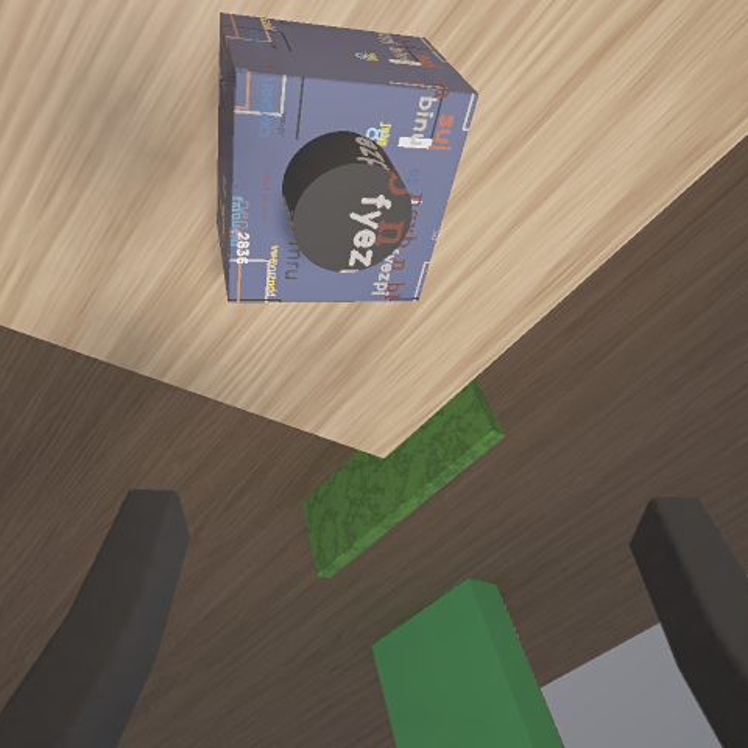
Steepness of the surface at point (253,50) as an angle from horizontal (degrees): 90°
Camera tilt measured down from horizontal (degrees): 42°
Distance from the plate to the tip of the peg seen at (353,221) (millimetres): 27 millimetres
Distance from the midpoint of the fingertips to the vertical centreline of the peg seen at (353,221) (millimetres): 26 millimetres
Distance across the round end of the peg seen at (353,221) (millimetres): 46 millimetres
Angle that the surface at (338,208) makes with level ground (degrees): 0°
